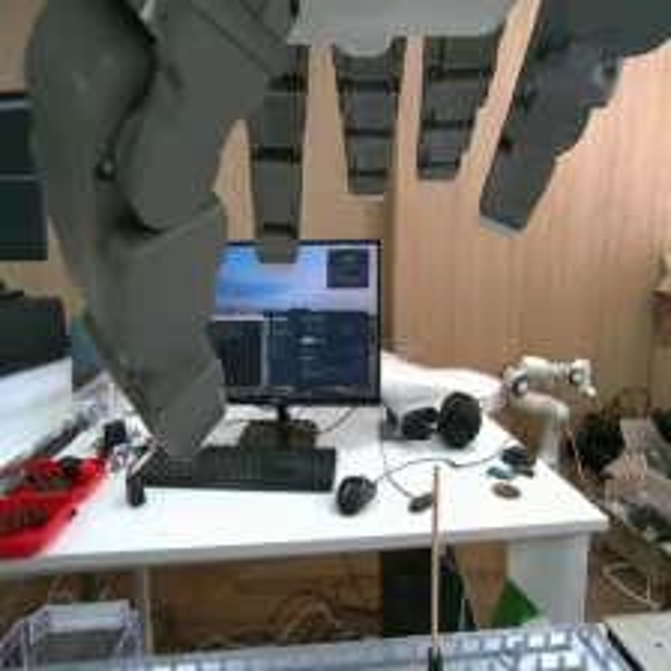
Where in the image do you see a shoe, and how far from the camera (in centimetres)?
I can't tell, because I don't see any shoe.

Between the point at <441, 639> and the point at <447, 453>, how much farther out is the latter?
roughly 58.5 cm

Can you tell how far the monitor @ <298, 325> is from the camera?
roughly 107.7 cm

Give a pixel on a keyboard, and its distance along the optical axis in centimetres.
<241, 468>, 92.2 cm

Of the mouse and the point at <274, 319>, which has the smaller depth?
the mouse

